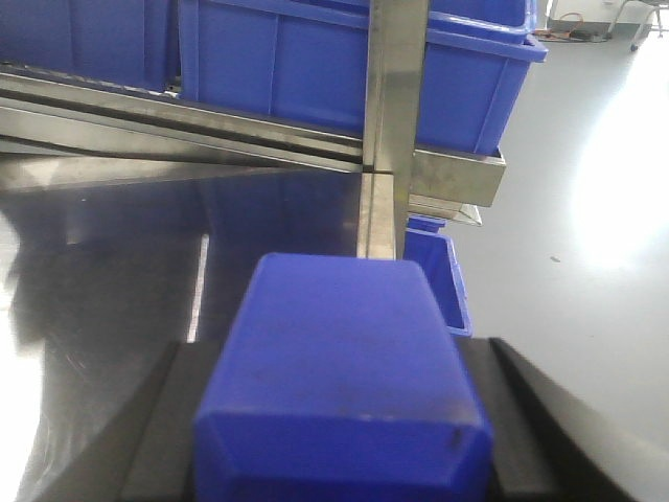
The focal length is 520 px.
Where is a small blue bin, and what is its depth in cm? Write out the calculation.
Position in the image: (340, 397)
Edges: (211, 378), (467, 378)
Apparent size = 467 - 211 = 256 px
Physical size ≈ 3.8 cm
Depth = focal length · physical size / apparent size = 520 · 3.8 / 256 = 7.7 cm
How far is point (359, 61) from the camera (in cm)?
66.6
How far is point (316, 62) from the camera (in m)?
0.674
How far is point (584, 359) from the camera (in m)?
1.400
